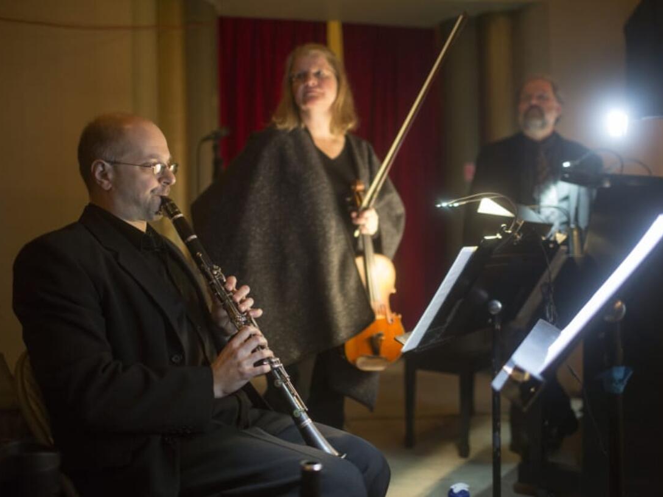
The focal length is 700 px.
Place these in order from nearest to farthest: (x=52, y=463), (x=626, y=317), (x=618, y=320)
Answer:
(x=52, y=463) → (x=618, y=320) → (x=626, y=317)

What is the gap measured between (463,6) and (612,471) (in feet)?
11.7

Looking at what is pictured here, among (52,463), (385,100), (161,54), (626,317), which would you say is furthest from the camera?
(385,100)

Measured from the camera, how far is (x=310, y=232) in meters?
2.61

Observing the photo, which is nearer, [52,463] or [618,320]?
[52,463]

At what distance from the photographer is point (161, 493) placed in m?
1.50

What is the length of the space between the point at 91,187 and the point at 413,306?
367 cm

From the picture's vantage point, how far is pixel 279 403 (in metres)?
2.81

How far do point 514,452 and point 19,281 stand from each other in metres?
2.30

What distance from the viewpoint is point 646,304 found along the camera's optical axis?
7.79 ft

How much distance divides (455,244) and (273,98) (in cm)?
163

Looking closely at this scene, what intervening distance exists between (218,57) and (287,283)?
2.55 meters

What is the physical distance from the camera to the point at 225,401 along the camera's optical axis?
1836 mm

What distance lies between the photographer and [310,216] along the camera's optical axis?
2.61 metres

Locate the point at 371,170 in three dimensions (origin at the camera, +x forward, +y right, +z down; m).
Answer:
(2.89, 0.17, -0.32)

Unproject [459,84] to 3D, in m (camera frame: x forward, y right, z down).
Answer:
(4.89, 0.90, -1.15)

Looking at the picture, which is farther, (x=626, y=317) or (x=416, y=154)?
(x=416, y=154)

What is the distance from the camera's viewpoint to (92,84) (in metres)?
3.26

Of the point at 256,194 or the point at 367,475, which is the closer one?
the point at 367,475

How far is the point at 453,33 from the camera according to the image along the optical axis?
264 cm

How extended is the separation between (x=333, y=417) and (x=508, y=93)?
276cm

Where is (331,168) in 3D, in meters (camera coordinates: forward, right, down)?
(2.77, 0.00, -0.32)

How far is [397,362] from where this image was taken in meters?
5.13
